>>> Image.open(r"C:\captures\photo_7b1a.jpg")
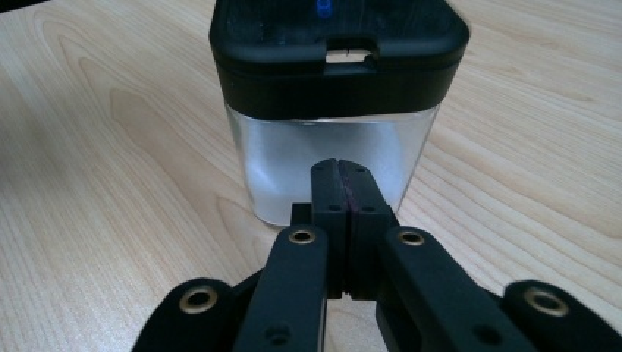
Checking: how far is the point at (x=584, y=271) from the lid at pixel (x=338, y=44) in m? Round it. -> About 0.14 m.
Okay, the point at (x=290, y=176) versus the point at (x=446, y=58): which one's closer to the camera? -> Looks like the point at (x=446, y=58).
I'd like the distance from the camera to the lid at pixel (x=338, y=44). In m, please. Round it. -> Depth: 0.09 m.
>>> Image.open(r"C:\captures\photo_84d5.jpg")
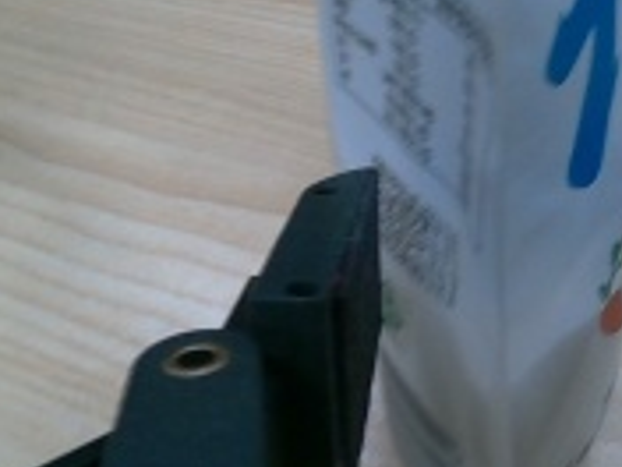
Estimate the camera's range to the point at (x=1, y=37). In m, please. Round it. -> That's 0.30 m.
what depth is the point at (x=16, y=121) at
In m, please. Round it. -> About 0.26 m from the camera.
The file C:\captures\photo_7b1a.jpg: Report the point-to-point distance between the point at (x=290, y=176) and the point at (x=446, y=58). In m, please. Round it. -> It's about 0.06 m.
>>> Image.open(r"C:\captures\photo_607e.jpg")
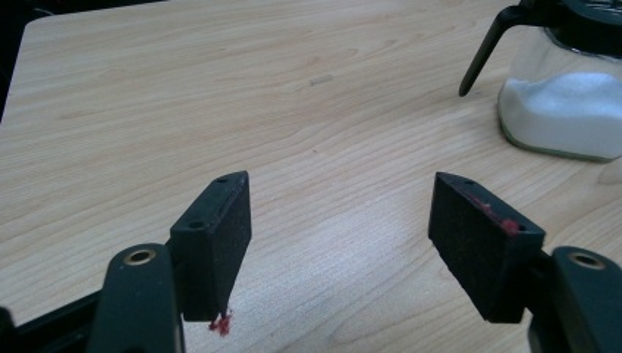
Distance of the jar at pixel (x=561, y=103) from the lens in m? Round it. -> It's 0.19 m away.
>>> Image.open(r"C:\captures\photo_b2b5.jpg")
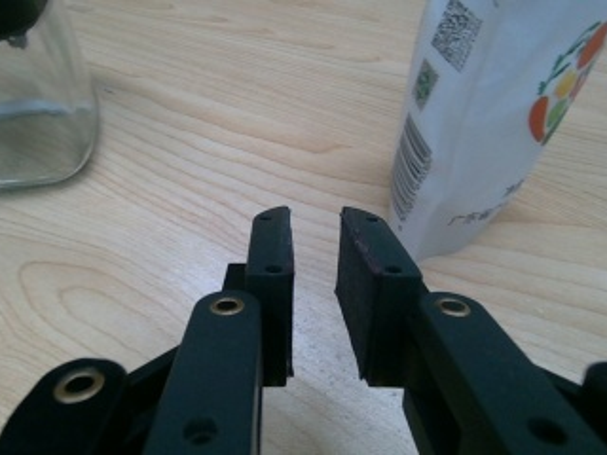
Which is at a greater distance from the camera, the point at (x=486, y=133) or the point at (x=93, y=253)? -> That would be the point at (x=93, y=253).
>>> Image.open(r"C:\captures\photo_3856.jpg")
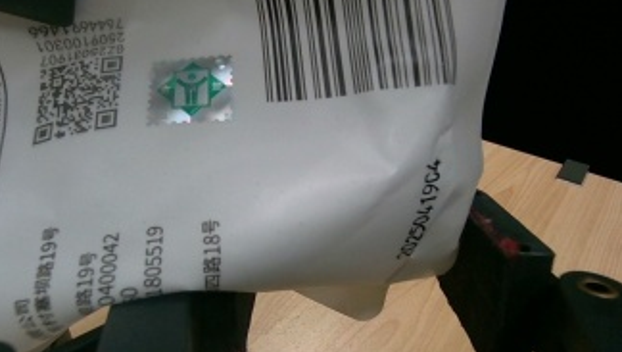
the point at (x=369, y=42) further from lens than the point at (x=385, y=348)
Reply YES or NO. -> NO
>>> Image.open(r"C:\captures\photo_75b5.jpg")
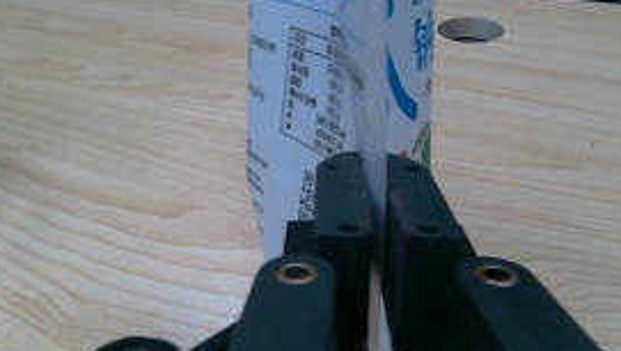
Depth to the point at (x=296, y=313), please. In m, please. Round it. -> 0.06 m or so.
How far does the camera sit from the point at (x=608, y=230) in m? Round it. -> Roughly 0.21 m.
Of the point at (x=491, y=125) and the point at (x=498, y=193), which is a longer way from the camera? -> The point at (x=491, y=125) is farther.
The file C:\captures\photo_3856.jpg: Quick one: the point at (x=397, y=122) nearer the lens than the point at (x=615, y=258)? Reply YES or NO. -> YES
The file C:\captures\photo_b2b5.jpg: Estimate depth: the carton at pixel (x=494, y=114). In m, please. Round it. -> It's 0.12 m away.
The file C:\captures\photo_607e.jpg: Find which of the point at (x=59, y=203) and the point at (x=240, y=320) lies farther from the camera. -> It would be the point at (x=59, y=203).
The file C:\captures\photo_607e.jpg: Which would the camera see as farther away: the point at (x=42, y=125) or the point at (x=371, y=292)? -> I think the point at (x=42, y=125).
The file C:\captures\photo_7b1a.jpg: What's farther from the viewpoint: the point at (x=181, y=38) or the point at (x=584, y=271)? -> The more distant is the point at (x=181, y=38).
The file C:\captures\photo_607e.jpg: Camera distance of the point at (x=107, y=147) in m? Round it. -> 0.21 m from the camera.
